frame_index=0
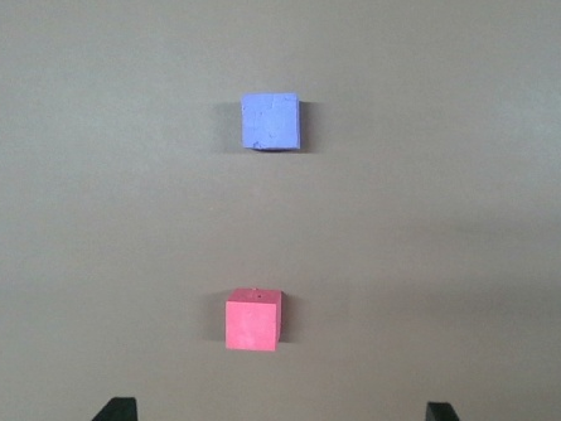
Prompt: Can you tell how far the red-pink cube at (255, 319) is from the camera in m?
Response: 0.573m

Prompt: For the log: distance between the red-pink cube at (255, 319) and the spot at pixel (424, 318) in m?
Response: 0.217m

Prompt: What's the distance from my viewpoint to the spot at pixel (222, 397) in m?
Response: 0.646m

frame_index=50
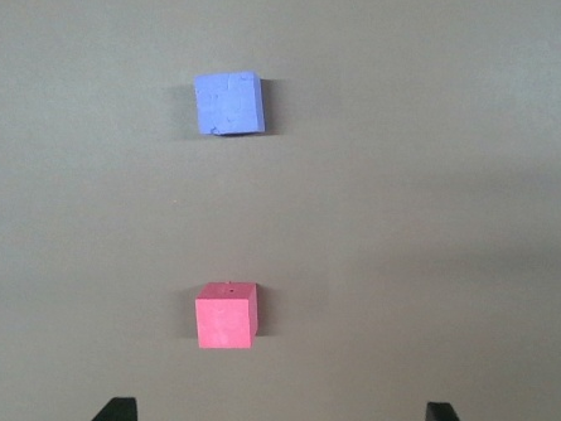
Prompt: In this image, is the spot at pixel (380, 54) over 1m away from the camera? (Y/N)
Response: N

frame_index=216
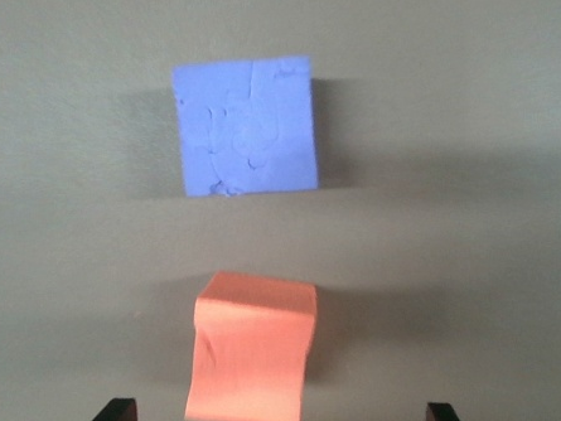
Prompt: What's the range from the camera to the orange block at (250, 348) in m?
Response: 0.237m

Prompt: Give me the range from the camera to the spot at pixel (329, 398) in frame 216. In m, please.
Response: 0.300m

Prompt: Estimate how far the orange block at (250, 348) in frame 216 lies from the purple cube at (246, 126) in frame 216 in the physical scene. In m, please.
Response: 0.106m

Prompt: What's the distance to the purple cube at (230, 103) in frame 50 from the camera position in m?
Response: 0.510m

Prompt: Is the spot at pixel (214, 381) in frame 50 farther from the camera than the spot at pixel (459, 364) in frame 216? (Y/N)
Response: Y

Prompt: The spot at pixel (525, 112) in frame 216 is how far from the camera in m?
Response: 0.273m

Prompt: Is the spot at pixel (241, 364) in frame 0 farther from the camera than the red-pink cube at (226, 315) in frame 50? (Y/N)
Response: Y

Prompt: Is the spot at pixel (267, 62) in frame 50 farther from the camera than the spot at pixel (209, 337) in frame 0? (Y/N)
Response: N

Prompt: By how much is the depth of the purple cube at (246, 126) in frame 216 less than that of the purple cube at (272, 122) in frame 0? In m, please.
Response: 0.325m

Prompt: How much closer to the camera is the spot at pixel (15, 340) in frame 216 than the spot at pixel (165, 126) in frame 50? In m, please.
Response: 0.272m

